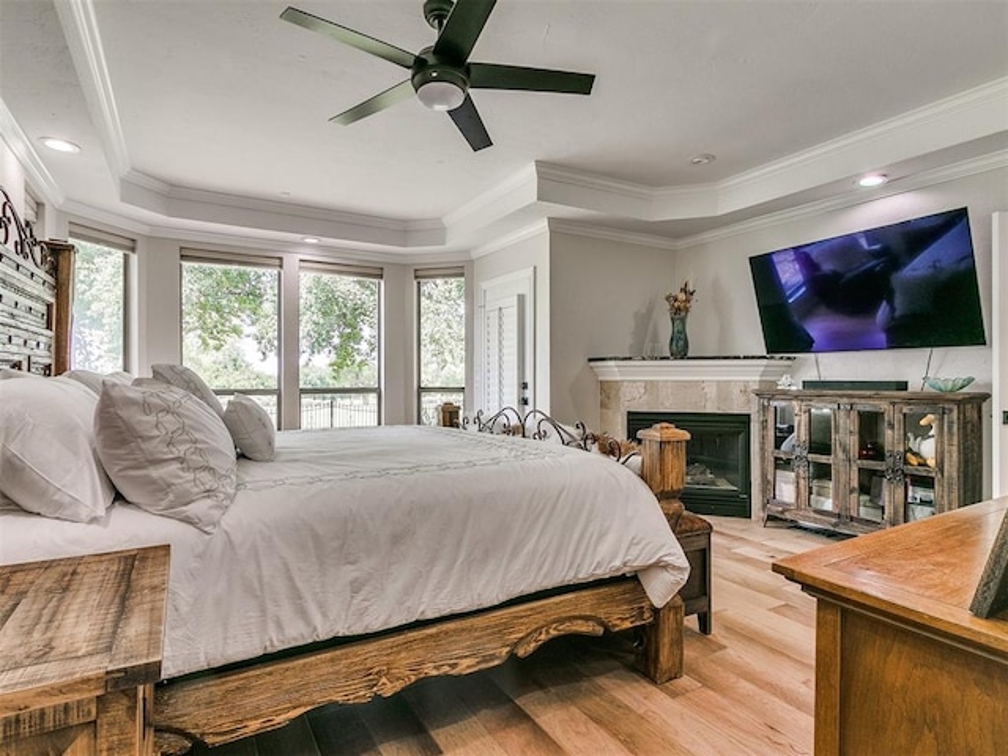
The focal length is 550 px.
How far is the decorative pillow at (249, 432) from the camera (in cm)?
213.5
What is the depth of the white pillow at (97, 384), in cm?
208.6
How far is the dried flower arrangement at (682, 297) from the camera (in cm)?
480.9
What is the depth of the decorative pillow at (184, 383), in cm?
227.0
